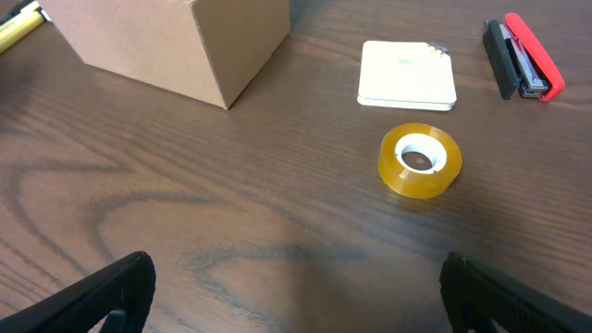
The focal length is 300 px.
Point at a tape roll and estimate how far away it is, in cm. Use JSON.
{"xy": [413, 138], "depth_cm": 22.3}
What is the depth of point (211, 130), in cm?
26.2
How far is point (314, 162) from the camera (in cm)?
23.6
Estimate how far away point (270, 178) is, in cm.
23.1
